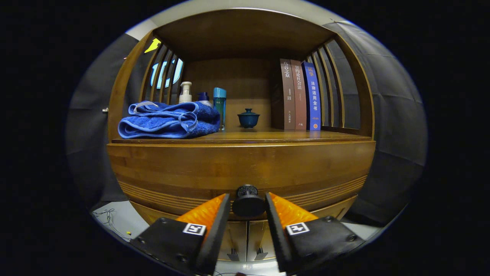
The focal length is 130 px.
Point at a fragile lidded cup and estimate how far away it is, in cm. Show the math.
Pixel: (249, 117)
Endpoints: (240, 113), (256, 125)
Size in pixels = sqrt((256 - 240)^2 + (125 - 113)^2) = 20 px
Real size ≈ 6.3 cm
Distance from the camera = focal length * real size / size in pixels = 130 * 6.3 / 20 = 41.0 cm
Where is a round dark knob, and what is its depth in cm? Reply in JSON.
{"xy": [248, 202], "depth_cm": 11.7}
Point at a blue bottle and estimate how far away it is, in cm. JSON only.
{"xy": [220, 107], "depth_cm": 34.5}
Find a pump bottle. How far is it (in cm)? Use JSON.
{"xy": [185, 92], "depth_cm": 33.5}
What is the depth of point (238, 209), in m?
0.117
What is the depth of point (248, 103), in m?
0.473
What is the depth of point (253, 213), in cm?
11.9
